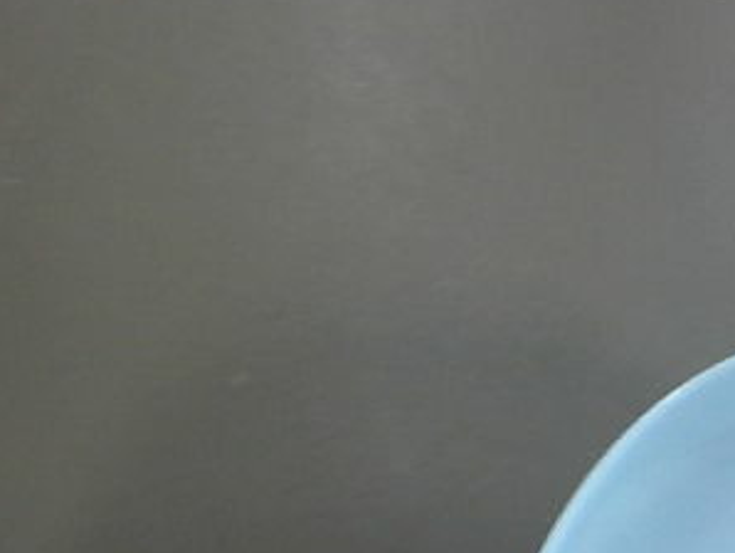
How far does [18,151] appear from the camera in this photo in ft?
0.829

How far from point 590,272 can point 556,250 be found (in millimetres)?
10

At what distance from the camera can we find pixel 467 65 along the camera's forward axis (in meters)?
0.309

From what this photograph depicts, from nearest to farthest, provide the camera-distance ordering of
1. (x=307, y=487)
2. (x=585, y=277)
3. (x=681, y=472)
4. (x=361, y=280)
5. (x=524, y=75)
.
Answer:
(x=681, y=472), (x=307, y=487), (x=361, y=280), (x=585, y=277), (x=524, y=75)

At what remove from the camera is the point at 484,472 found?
0.251m

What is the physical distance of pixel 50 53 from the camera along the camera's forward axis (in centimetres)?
26.7

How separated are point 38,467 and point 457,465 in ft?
0.288

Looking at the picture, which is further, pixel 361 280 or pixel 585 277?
pixel 585 277

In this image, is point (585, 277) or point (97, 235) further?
point (585, 277)

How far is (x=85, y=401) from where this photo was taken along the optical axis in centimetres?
23.0

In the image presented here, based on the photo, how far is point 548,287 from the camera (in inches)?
11.09

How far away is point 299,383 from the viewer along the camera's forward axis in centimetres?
24.7

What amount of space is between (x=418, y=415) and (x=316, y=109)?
82mm

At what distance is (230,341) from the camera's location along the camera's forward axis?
24.7 centimetres

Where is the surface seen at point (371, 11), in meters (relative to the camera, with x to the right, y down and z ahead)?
(0.001, -0.071, 0.306)

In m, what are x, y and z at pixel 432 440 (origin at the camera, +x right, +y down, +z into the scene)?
(0.014, 0.036, 0.251)

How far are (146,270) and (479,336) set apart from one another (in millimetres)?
78

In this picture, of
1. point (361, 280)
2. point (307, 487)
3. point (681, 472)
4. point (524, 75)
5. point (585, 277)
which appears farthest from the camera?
point (524, 75)

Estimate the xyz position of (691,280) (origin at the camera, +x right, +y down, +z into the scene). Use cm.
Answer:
(8.5, 0.1, 29.8)

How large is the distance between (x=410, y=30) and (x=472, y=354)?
0.311 feet

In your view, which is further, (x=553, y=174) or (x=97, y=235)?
(x=553, y=174)

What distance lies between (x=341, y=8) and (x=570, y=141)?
71 mm

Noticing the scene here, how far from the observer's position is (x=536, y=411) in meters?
0.263
